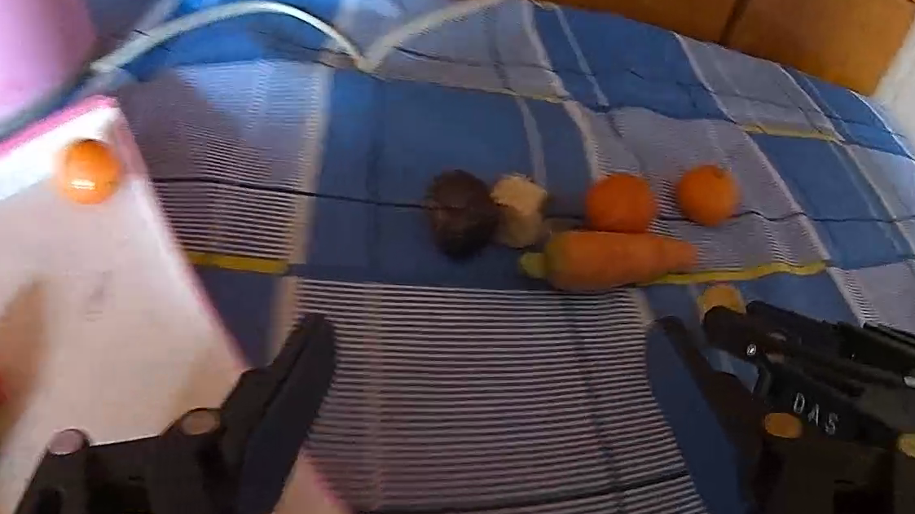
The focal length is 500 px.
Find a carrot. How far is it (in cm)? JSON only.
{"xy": [577, 259], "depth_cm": 23.0}
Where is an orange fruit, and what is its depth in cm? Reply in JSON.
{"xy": [618, 204], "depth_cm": 25.8}
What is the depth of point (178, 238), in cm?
20.8
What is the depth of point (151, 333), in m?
0.167
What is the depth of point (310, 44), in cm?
34.6
